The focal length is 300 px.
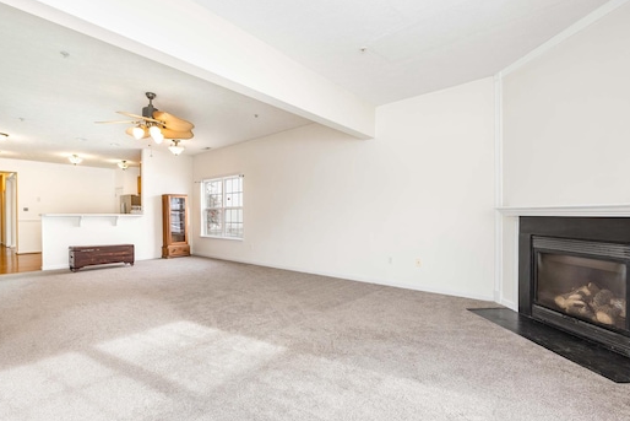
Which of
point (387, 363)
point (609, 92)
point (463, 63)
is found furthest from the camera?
point (463, 63)

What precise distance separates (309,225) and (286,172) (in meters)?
1.20

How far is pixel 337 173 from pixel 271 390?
3923 millimetres

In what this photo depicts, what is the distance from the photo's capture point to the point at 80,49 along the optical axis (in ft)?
9.39

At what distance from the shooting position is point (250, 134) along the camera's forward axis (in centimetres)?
622

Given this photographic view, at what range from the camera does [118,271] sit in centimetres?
560

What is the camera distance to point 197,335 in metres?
2.60

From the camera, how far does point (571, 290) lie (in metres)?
3.03

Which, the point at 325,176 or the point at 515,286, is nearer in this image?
the point at 515,286

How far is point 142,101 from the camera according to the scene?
13.8 feet

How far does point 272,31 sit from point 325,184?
9.65 feet

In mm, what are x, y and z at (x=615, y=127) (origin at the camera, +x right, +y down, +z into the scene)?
(2430, -670, 2653)

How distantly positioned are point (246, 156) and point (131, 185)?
4.97 m

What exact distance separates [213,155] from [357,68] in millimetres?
5073

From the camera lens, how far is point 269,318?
3.09 meters

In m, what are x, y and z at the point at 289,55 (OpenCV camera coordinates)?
(-0.28, -1.63, 3.25)

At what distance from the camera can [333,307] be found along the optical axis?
3.52 m

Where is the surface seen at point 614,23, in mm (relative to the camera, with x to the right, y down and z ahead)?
(2404, -1497, 2661)

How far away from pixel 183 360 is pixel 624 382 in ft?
9.77

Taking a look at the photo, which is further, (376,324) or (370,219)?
(370,219)

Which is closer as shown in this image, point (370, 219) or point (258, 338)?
point (258, 338)

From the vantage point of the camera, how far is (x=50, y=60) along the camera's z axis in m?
3.06

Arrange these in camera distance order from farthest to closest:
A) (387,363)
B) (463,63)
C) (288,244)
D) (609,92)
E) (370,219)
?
(288,244), (370,219), (463,63), (609,92), (387,363)
